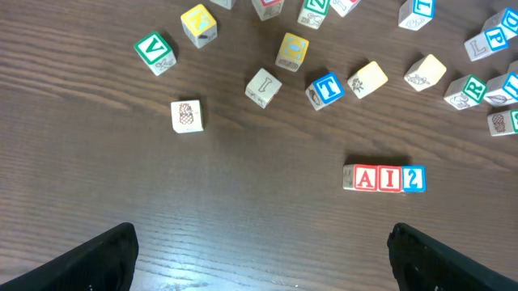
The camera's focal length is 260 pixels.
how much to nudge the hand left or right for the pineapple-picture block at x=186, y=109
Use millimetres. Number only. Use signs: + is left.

+80

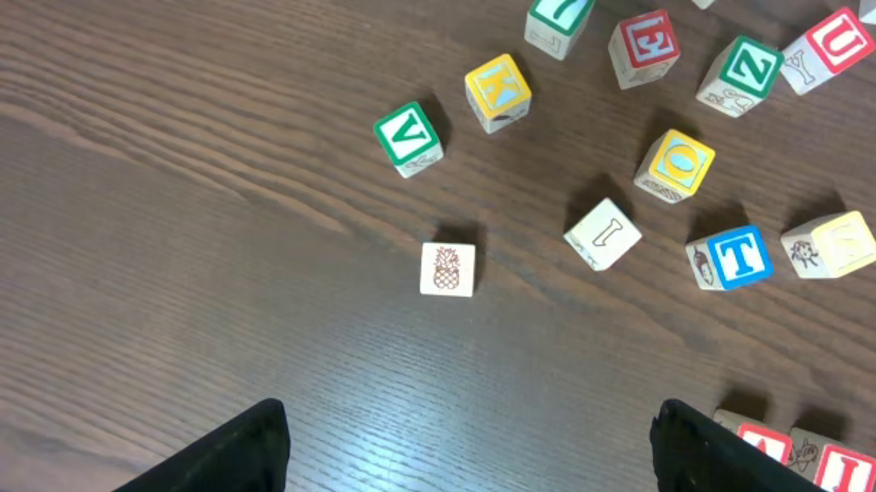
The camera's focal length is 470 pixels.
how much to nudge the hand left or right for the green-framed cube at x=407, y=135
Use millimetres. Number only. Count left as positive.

+34

